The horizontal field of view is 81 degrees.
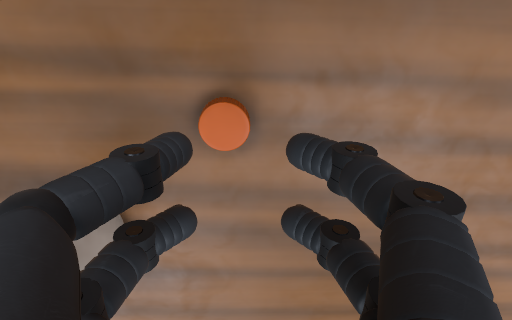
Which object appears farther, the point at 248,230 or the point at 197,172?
the point at 248,230

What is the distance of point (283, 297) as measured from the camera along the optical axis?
317 mm

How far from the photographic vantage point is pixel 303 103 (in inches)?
8.98

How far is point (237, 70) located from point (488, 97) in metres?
0.195

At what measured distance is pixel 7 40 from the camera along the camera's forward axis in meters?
0.202

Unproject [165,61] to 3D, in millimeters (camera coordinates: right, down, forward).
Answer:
(-64, -70, 211)

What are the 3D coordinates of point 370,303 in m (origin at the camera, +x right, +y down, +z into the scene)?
(0.036, 0.045, 0.094)

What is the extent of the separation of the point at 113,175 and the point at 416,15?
0.714 ft

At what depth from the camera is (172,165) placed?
11.1cm

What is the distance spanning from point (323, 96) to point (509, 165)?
179 mm

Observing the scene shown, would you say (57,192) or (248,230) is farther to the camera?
(248,230)

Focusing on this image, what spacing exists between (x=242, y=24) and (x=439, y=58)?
0.475 feet

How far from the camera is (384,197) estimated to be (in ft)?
0.278

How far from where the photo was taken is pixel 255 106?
0.228 metres

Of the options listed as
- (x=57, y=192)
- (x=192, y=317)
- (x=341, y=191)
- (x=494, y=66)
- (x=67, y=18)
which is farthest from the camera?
(x=192, y=317)

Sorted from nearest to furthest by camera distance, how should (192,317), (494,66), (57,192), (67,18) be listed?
1. (57,192)
2. (67,18)
3. (494,66)
4. (192,317)

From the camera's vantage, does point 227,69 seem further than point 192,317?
No

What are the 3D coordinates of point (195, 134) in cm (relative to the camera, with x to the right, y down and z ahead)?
(-4.8, -2.0, 23.5)

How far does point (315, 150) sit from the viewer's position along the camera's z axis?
0.376 feet

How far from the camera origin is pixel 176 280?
0.987 feet

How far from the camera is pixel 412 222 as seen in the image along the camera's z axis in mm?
69

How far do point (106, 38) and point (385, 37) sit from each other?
0.193 metres

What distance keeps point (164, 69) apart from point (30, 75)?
0.095m
